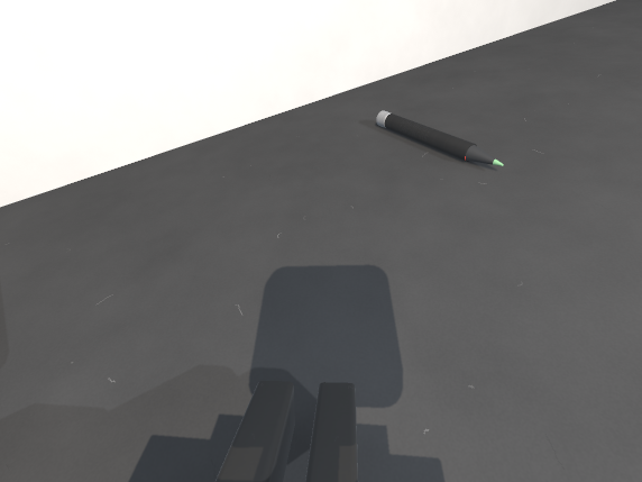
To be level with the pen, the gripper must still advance 13.2 centimeters.
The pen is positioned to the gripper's right.
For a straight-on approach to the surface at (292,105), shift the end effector 6.0 centimeters to the left and 14.1 centimeters up.
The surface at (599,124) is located 23.5 centimeters from the end effector's fingertips.
